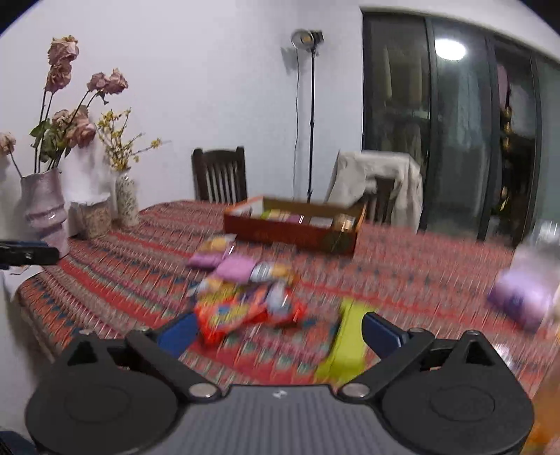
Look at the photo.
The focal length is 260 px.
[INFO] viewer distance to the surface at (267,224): 0.6 meters
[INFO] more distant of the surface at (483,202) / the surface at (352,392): The surface at (483,202)
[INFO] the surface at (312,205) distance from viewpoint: 0.8 meters
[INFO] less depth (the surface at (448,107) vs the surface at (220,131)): The surface at (220,131)
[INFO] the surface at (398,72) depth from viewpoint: 1.6 meters
